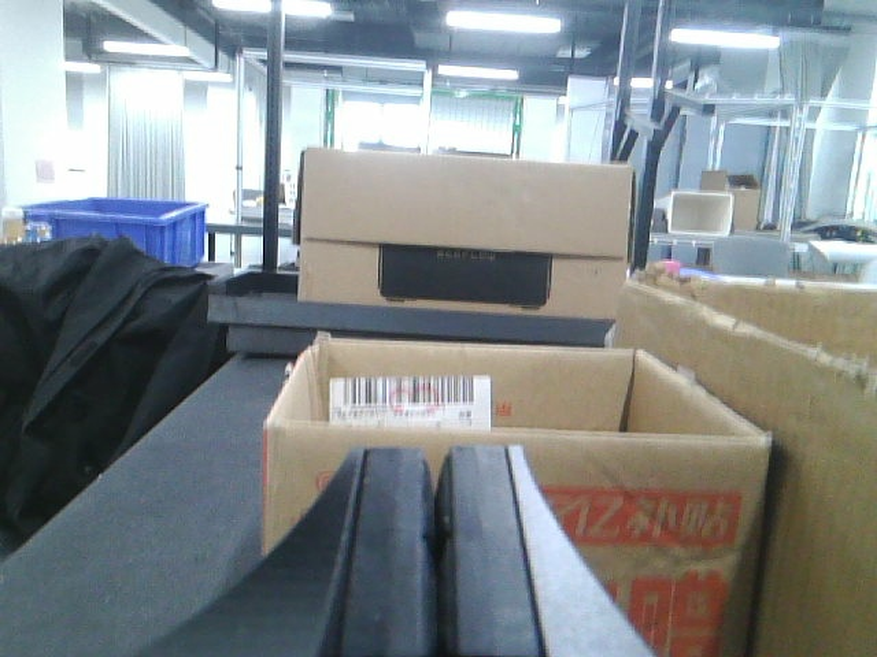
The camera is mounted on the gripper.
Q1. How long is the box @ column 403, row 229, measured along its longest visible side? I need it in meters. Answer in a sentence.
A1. At full length, the box @ column 403, row 229 measures close to 0.457 m.

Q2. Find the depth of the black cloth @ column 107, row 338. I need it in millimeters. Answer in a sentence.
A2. From where the picture was taken, the black cloth @ column 107, row 338 is about 957 mm away.

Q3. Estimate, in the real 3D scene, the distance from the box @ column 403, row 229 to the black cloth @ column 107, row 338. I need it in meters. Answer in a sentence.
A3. In the real scene, the box @ column 403, row 229 and the black cloth @ column 107, row 338 are separated by 0.442 m, point to point.

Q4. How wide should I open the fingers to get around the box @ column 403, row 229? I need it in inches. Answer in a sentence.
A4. The real width of the box @ column 403, row 229 is roughly 8.4 in.

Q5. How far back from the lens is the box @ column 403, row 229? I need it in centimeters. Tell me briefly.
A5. The box @ column 403, row 229 sits 94.6 cm from the camera.

